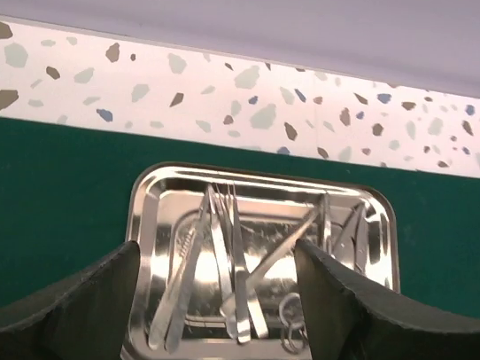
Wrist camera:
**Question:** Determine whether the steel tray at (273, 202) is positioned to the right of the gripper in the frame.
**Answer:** Yes

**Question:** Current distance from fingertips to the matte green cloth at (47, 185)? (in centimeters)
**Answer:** 19.2 cm

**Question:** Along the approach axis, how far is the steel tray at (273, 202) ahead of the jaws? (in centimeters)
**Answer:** 12.0 cm

